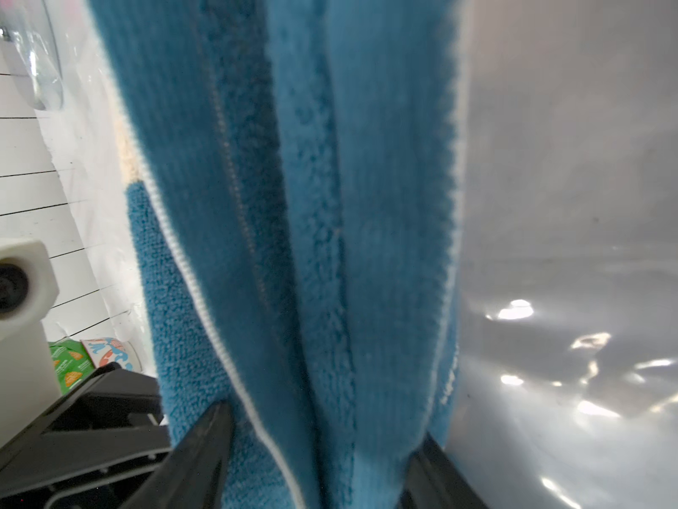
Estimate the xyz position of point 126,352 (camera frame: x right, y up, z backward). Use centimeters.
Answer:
(-33.3, -14.4, -41.4)

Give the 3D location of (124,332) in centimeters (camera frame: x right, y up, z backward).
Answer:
(-33.6, -11.4, -41.3)

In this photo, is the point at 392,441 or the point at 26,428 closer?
the point at 392,441

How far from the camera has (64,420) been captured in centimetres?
10.9

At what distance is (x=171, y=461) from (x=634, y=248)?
0.118 meters

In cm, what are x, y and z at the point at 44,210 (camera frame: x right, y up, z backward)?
(-50.3, 7.0, -43.6)

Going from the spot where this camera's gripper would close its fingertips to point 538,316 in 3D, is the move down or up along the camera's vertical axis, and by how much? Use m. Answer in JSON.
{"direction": "up", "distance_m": 0.034}

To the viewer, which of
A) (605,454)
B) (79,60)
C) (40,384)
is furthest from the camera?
(79,60)

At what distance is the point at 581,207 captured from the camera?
7.7 centimetres

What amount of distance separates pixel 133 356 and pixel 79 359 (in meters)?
0.066

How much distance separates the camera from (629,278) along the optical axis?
0.249 ft

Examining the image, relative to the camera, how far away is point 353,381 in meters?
0.075

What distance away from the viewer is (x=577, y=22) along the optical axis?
0.067 meters

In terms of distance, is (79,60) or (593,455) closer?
(593,455)

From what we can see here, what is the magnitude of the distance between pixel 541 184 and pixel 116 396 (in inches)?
6.89

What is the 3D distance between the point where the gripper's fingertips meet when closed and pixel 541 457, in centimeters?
7.7

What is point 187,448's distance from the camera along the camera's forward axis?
6.8 cm

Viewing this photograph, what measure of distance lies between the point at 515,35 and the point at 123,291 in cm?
44.4

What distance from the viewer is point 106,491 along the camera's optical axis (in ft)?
0.311

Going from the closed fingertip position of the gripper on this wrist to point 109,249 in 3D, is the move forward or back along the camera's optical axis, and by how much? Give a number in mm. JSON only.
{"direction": "forward", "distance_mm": 240}

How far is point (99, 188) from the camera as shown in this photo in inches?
11.39

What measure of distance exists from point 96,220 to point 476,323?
1.415 ft

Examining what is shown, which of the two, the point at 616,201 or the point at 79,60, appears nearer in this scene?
the point at 616,201

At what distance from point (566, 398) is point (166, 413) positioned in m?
0.121

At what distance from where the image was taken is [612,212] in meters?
0.074

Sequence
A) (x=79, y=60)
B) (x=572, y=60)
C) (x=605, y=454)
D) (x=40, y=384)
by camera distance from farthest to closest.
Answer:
(x=79, y=60) > (x=40, y=384) > (x=605, y=454) > (x=572, y=60)

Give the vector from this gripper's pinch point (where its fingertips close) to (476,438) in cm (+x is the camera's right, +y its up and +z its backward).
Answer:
(6.0, -1.4, -1.9)
